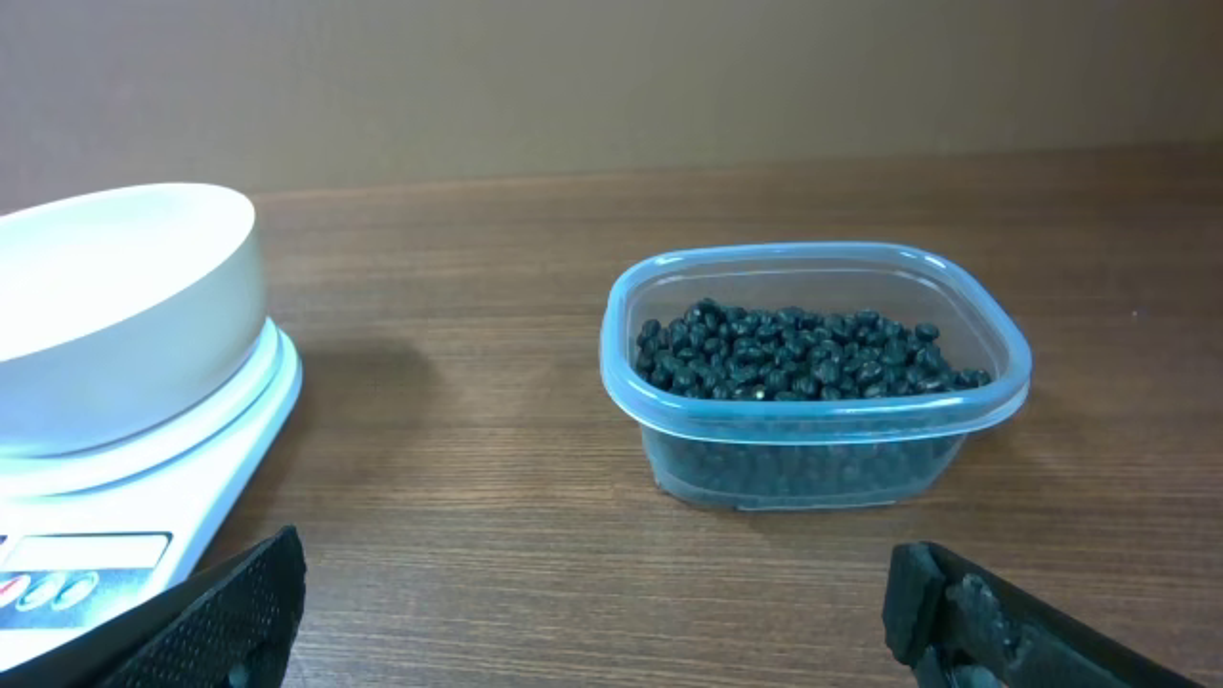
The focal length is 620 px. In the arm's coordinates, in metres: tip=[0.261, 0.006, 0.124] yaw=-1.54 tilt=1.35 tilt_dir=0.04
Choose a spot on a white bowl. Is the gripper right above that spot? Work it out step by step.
White bowl: pixel (128, 260)
Spot straight below the gripper: below the picture
Offset right in the picture ≈ -0.273 m
Offset up in the picture ≈ 0.247 m
Picture right, in the arm's axes = (cos(yaw), sin(yaw)) = (cos(-1.54), sin(-1.54)) = (0.031, -1.000)
Picture up, in the arm's axes = (-sin(yaw), cos(yaw)) = (1.000, 0.031)
Move = offset right * picture right + offset up * picture up = -0.273 * (0.031, -1.000) + 0.247 * (1.000, 0.031) = (0.239, 0.281) m
Goal = tip + move = (0.261, 0.006) + (0.239, 0.281) = (0.500, 0.287) m
Length of the move = sqrt(0.239^2 + 0.281^2) = 0.369 m
Lined up (within 0.02 m)? 0.369 >= 0.02, so no
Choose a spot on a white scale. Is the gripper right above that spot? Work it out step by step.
White scale: pixel (117, 507)
Spot straight below the gripper: below the picture
Offset right in the picture ≈ -0.216 m
Offset up in the picture ≈ 0.111 m
Picture right, in the arm's axes = (cos(yaw), sin(yaw)) = (cos(-1.54), sin(-1.54)) = (0.031, -1.000)
Picture up, in the arm's axes = (-sin(yaw), cos(yaw)) = (1.000, 0.031)
Move = offset right * picture right + offset up * picture up = -0.216 * (0.031, -1.000) + 0.111 * (1.000, 0.031) = (0.104, 0.219) m
Goal = tip + move = (0.261, 0.006) + (0.104, 0.219) = (0.365, 0.225) m
Length of the move = sqrt(0.104^2 + 0.219^2) = 0.242 m
Lined up (within 0.02 m)? 0.242 >= 0.02, so no
